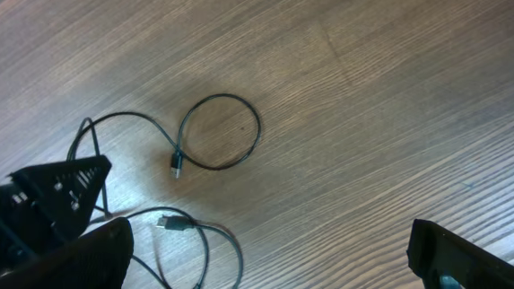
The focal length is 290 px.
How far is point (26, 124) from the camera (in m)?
0.41
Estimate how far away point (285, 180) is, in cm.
35.7
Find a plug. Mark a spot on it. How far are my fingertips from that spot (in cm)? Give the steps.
Where the fingertips would meet: pixel (275, 233), depth ≈ 9.5 cm
Plug: pixel (176, 157), depth ≈ 37.3 cm
Ahead = object depth − fingertip depth = 37.3 − 9.5 = 27.8 cm
Right of the fingertips ≈ -12.8 cm
Down from the fingertips ≈ 0.5 cm
Total distance = √(ahead² + right² + down²) = √(27.8² + (-12.8)² + 0.5²) = 30.6 cm
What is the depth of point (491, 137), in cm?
32.8
